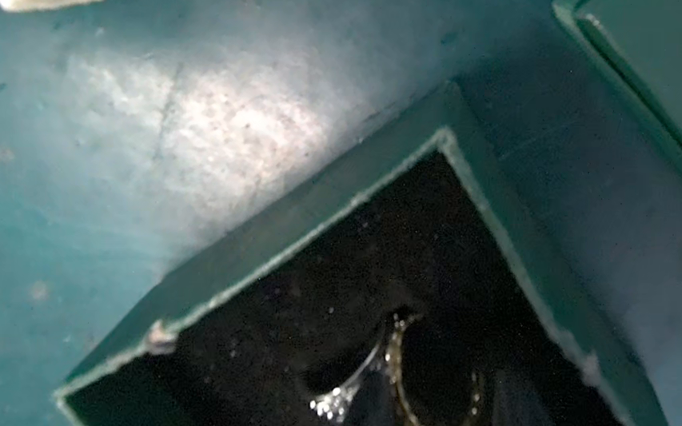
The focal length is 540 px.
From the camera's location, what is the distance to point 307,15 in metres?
0.106

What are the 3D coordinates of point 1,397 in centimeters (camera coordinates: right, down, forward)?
(-7.9, 3.9, 15.4)

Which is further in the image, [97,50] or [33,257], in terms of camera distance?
[33,257]

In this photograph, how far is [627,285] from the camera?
0.113 metres

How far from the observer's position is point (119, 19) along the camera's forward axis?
11.4 centimetres

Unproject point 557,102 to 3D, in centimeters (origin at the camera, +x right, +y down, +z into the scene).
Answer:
(4.4, -2.1, 10.2)

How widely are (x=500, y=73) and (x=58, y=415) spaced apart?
0.130 metres

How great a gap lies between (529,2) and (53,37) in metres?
0.097

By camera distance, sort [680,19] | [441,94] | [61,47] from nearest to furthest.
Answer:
[680,19]
[441,94]
[61,47]

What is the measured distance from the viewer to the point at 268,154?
118mm

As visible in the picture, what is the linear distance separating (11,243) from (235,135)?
0.058 meters

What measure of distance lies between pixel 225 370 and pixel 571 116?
0.300 ft

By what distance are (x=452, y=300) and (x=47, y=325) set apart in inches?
3.71

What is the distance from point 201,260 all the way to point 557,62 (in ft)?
0.272

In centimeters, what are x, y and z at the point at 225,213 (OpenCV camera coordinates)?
(-2.4, -0.1, 12.5)

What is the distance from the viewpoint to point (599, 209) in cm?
10.8

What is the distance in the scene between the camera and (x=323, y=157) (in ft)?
0.380

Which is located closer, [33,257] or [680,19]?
[680,19]

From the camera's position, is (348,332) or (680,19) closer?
(680,19)

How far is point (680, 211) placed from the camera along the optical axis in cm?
10.5

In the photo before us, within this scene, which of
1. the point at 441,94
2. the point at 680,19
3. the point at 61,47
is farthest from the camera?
the point at 61,47

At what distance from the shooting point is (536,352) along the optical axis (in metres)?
0.115

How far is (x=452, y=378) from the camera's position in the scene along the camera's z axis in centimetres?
12.1
